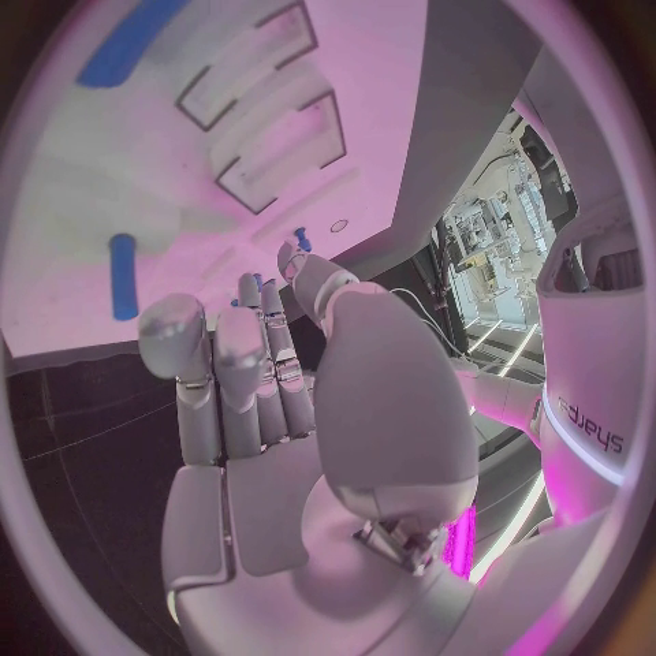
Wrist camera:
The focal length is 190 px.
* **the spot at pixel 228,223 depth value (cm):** 12.6
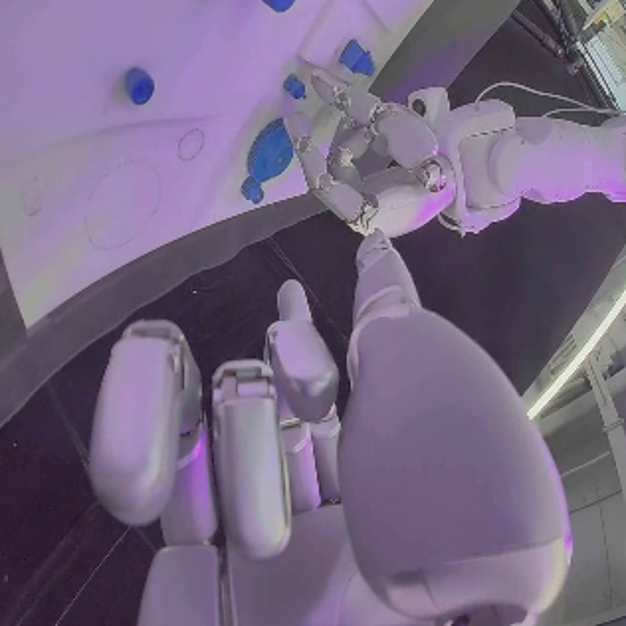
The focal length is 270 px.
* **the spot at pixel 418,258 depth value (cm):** 90.4
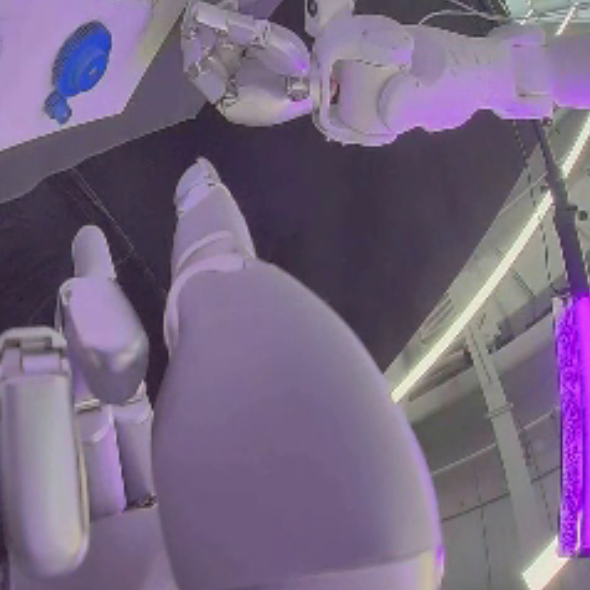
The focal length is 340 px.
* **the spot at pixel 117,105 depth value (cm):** 36.1
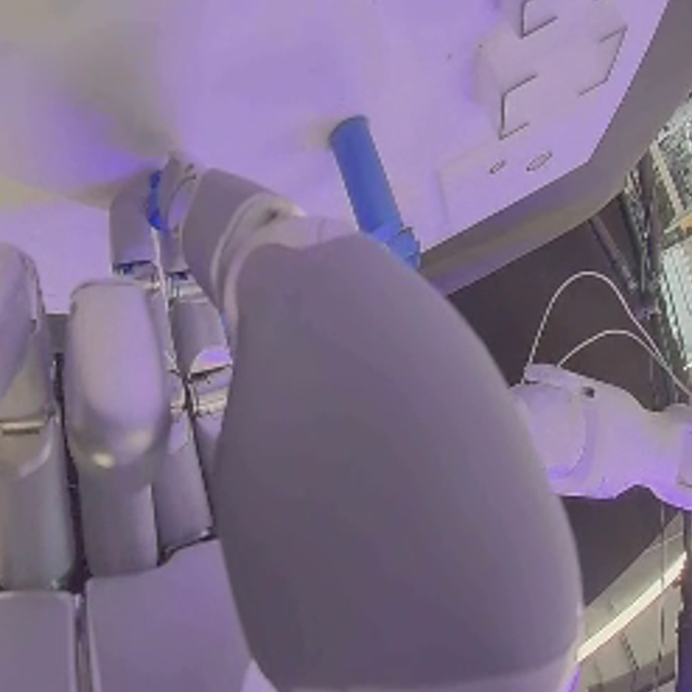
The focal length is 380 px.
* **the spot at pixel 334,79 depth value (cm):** 12.7
